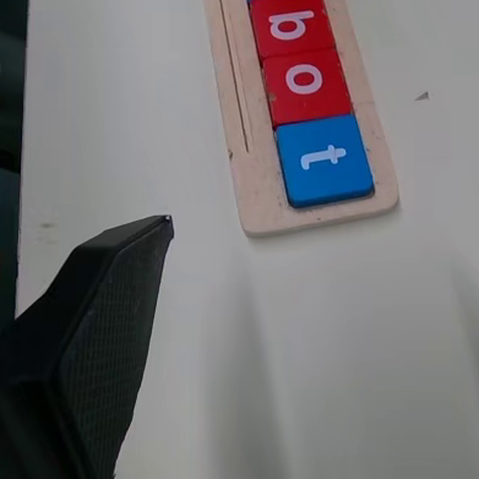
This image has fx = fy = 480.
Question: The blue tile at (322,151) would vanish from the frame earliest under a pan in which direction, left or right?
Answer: Left.

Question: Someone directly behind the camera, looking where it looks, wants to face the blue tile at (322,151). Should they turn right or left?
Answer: Right.

